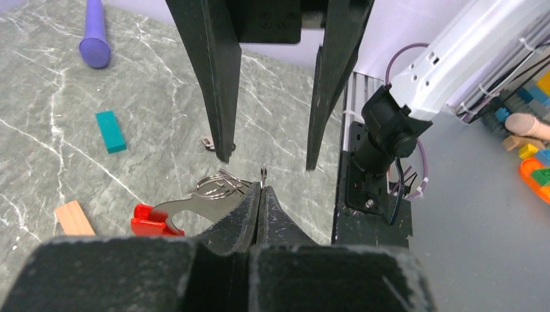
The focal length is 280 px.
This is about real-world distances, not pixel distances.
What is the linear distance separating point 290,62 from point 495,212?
52.7 centimetres

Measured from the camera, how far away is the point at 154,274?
0.031 metres

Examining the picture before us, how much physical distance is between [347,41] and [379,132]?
30.2cm

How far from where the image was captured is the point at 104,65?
0.508m

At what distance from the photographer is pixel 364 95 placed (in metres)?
0.641

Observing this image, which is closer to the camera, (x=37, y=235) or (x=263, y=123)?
(x=37, y=235)

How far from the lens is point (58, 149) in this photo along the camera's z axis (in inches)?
15.47

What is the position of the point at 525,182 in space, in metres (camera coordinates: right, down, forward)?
(0.522, 0.052, 0.574)

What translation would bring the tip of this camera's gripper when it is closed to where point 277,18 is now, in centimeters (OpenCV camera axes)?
(0.8, -9.5, 0.6)

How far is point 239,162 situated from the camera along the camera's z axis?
0.449m

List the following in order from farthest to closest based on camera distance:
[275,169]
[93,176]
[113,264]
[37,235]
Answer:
[275,169], [93,176], [37,235], [113,264]

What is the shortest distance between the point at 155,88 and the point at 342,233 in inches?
16.01

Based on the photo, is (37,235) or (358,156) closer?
(37,235)

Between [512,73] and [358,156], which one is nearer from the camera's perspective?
[358,156]

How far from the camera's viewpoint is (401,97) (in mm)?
371

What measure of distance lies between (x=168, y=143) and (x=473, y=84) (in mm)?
675

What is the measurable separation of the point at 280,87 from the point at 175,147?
0.264 metres

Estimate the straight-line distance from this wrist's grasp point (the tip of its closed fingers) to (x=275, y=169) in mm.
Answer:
307

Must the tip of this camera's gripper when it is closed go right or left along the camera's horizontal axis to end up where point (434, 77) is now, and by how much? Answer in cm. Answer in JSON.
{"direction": "right", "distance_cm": 20.1}

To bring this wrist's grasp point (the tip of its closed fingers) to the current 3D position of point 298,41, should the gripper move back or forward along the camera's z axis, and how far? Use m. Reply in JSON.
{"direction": "forward", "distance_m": 0.023}

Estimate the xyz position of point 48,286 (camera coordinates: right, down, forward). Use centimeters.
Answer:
(-2.5, 1.4, 3.0)

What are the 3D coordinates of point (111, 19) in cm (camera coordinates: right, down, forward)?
(-35.8, -30.4, 61.0)

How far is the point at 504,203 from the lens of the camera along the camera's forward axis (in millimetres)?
523

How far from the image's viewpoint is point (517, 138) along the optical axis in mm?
628

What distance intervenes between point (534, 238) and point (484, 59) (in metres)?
0.377

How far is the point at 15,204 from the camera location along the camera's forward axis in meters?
0.336

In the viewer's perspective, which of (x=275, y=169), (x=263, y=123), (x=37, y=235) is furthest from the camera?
(x=263, y=123)
